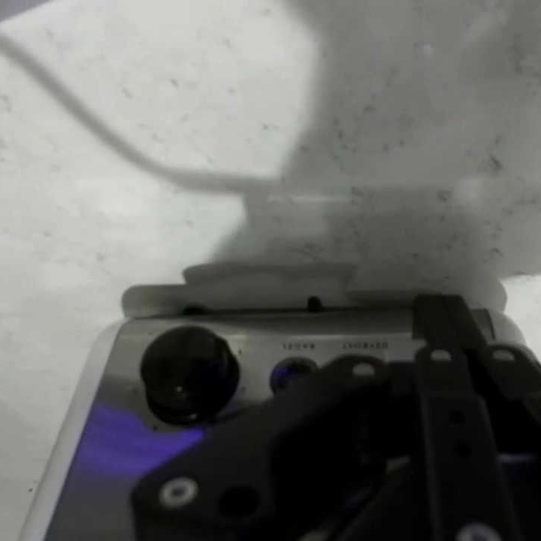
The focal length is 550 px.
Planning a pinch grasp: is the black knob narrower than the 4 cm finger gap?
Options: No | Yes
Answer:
Yes
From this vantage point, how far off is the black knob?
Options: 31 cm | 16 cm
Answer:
16 cm
